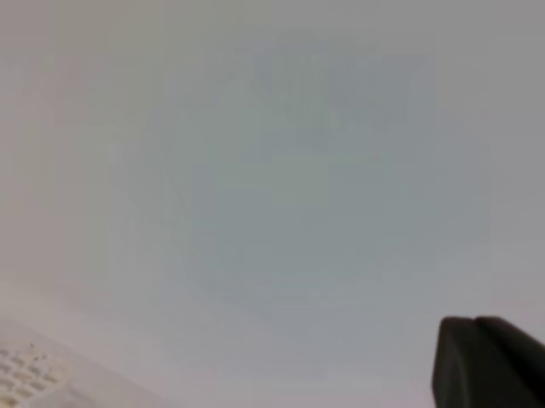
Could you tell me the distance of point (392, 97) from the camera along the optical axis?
1.693 ft

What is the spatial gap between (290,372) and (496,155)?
330mm

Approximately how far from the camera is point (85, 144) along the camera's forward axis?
2.177 ft

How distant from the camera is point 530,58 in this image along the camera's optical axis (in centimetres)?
47.2

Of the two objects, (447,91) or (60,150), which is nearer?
(447,91)

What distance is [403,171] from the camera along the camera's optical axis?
53.9 cm

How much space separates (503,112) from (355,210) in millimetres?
170

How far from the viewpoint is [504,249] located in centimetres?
52.8

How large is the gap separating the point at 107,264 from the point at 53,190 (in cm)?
12.4

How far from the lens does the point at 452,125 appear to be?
0.506 meters

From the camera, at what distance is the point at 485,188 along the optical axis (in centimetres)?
51.7

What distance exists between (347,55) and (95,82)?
31.5 centimetres

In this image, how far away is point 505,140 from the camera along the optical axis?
49.5cm

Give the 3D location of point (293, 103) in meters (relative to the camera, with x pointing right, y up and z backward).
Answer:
(0.032, 0.124, -0.553)

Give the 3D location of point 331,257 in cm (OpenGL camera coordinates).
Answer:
(7.7, -4.3, -57.8)

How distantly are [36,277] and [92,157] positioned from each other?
0.607ft

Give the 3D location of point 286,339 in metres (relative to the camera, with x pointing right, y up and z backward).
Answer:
(0.027, -0.142, -0.610)

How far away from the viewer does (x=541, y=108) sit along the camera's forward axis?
48.1 centimetres

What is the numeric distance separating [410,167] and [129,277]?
371 mm
